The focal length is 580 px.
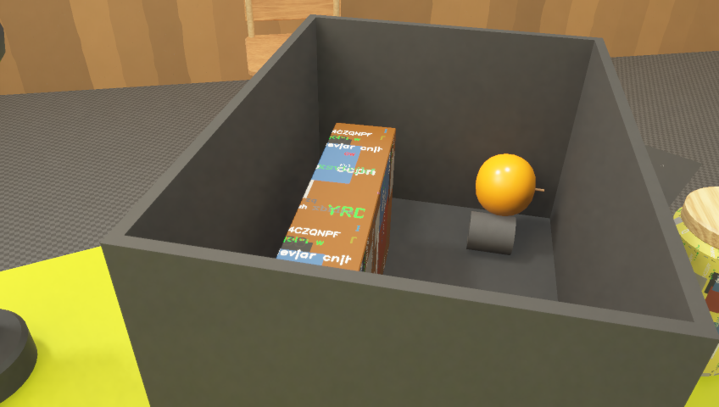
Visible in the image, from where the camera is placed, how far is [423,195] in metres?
0.715

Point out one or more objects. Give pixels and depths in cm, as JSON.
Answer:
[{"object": "cylinder", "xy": [491, 233], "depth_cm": 61.6}]

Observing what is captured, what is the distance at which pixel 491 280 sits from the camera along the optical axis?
23.83 inches

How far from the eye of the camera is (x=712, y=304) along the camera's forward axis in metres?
0.462

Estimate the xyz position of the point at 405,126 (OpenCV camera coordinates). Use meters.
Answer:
(0.053, -0.088, 0.667)

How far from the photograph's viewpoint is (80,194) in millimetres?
2365

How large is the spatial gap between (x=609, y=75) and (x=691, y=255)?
0.532 ft

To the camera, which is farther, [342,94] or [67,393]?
[342,94]

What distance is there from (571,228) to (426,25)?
0.250m

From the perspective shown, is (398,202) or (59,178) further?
(59,178)

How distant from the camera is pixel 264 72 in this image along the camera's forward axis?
1.617 ft

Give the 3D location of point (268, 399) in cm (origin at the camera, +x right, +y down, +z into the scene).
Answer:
(-5.5, 11.8, 35.1)

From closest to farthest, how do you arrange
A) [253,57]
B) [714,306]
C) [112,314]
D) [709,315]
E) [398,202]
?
[709,315] < [714,306] < [112,314] < [398,202] < [253,57]

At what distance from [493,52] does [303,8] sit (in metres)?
2.116

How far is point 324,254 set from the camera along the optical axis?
1.339 ft

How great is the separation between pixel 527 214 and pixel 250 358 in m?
0.458

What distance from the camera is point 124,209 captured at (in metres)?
2.288

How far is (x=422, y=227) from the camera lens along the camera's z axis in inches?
26.66
